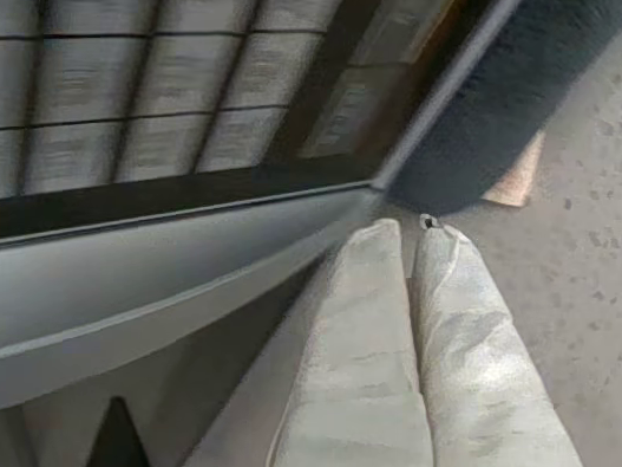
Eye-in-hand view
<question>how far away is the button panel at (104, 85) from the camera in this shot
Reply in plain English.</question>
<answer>148 mm, roughly.</answer>
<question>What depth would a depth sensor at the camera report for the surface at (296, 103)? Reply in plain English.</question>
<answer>Depth: 183 mm.</answer>
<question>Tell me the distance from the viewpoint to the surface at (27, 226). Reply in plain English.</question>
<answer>Estimated at 164 mm.</answer>
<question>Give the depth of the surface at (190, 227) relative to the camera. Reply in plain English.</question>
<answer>It's roughly 193 mm from the lens.</answer>
